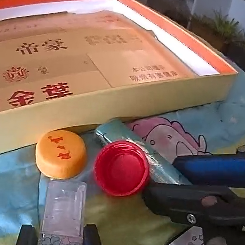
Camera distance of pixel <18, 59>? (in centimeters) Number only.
20.9

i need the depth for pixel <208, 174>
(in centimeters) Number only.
14.0

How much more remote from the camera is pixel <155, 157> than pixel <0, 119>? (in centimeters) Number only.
2.8

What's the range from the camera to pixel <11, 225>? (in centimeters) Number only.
11.1

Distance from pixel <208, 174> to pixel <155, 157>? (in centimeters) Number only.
3.3

